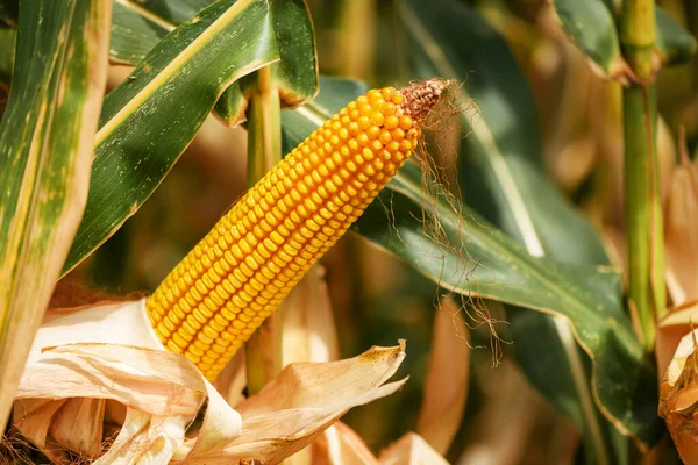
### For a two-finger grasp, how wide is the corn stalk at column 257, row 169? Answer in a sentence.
Measured across, the corn stalk at column 257, row 169 comes to 1.0 inches.

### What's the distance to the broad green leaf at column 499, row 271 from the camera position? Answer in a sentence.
In camera coordinates, the broad green leaf at column 499, row 271 has a depth of 26.6 inches.

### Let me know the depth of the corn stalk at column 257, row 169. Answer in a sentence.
From the viewpoint of this photo, the corn stalk at column 257, row 169 is 24.8 inches away.

